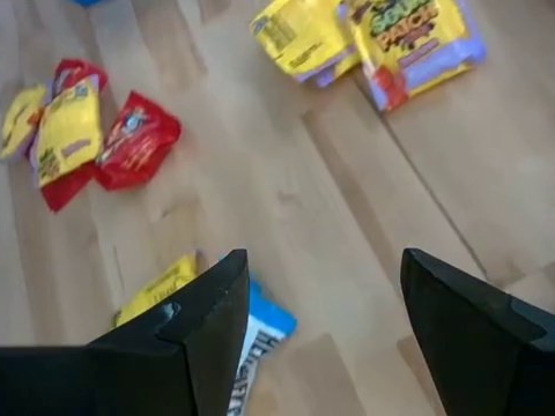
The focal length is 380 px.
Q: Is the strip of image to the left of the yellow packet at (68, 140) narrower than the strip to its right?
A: Yes
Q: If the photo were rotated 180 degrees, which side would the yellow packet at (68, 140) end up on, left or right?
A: Right
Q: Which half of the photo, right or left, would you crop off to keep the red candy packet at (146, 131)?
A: Right
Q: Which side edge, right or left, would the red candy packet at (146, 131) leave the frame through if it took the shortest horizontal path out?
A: Left
